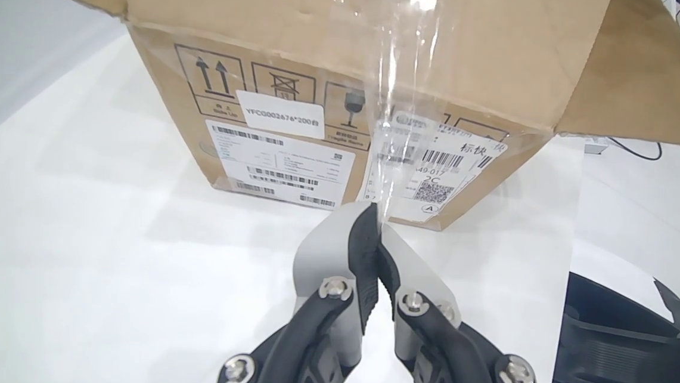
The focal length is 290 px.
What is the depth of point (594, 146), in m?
1.411
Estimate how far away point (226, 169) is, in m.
0.234
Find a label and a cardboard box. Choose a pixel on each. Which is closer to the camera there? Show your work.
Label: pixel (285, 168), depth ≈ 22.5 cm
Cardboard box: pixel (226, 2), depth ≈ 13.1 cm
Compare the depths: 13.1 < 22.5
Closer: cardboard box
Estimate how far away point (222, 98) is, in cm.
16.5
